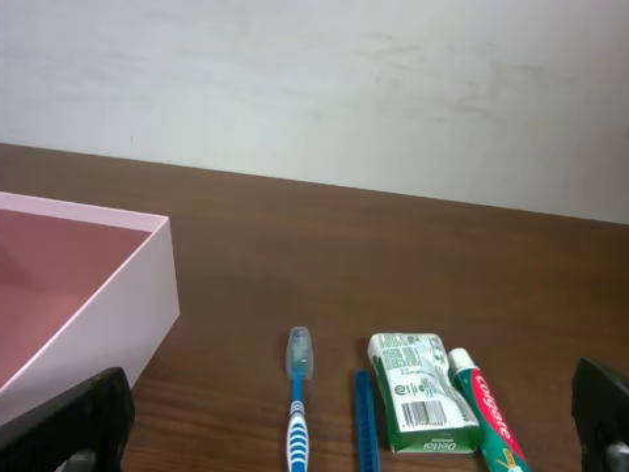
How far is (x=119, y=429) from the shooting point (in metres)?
0.084

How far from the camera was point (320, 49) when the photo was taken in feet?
1.756

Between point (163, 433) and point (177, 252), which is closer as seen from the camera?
point (163, 433)

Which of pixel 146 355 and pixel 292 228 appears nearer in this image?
pixel 146 355

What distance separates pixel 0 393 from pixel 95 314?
0.061m

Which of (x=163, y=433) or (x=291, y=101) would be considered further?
(x=291, y=101)

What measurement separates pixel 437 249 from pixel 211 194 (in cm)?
29.7

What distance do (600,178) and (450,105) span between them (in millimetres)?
237

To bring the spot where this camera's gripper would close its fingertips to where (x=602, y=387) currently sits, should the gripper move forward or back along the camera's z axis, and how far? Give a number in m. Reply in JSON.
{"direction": "back", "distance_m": 0.019}

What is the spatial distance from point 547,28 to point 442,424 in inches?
18.67

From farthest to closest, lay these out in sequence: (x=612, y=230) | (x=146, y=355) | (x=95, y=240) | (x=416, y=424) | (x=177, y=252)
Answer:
(x=612, y=230) > (x=177, y=252) > (x=95, y=240) > (x=146, y=355) > (x=416, y=424)

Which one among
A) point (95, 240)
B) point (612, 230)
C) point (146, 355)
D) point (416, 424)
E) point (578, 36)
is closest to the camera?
point (416, 424)

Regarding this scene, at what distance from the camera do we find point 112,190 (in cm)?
55.2

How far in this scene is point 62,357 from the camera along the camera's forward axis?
0.694ft

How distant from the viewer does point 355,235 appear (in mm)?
502

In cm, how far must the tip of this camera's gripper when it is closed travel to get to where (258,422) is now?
20.5

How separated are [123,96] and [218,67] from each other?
0.147 m

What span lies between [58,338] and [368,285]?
0.897 ft

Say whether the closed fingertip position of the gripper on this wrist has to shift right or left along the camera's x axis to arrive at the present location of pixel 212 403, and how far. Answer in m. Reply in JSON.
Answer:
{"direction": "left", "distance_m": 0.072}

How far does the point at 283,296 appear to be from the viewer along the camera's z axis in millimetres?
393

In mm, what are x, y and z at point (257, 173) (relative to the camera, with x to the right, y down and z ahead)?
(-83, -92, 634)

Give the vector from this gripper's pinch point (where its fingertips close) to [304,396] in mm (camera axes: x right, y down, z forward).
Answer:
(-11, 77, 202)

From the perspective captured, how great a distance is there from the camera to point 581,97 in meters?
0.517

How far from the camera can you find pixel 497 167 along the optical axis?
0.577 metres

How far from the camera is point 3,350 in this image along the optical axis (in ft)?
1.029

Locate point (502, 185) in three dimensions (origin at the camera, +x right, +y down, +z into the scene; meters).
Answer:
(0.267, -0.071, 0.588)

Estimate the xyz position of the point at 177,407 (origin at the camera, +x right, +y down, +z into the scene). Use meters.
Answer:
(-0.089, 0.112, 0.282)
